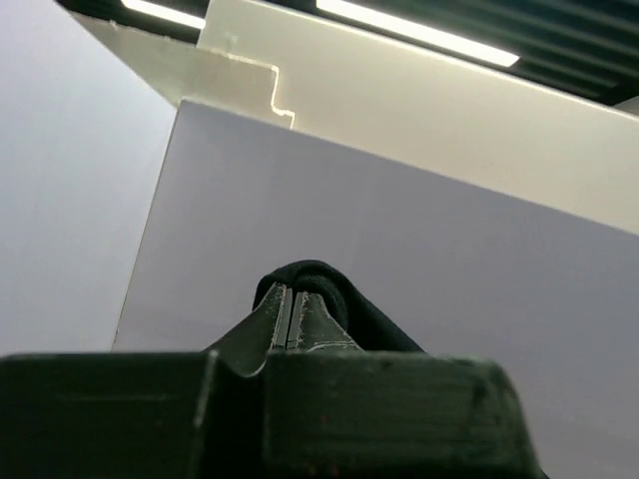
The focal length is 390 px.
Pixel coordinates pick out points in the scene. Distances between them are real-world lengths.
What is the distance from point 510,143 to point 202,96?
25.17 inches

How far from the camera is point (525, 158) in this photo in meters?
0.82

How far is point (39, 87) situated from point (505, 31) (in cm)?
227.8

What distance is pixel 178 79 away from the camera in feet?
2.53

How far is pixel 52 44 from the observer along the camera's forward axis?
0.42 m

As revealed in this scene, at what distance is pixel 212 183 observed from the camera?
0.73 m

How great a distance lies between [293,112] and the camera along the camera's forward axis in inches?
31.18

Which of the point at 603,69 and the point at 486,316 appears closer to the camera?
the point at 486,316

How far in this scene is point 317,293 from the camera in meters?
0.13

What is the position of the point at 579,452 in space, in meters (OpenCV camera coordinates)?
(0.526, 0.412, 0.763)

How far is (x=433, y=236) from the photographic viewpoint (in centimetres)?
74.0

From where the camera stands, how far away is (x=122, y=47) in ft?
2.50

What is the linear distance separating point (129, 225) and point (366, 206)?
1.386ft

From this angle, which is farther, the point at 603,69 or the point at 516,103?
the point at 603,69

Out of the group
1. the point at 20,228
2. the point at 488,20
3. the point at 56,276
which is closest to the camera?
the point at 20,228

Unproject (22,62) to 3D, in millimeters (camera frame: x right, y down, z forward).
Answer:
(-291, -182, 389)

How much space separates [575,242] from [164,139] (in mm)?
797
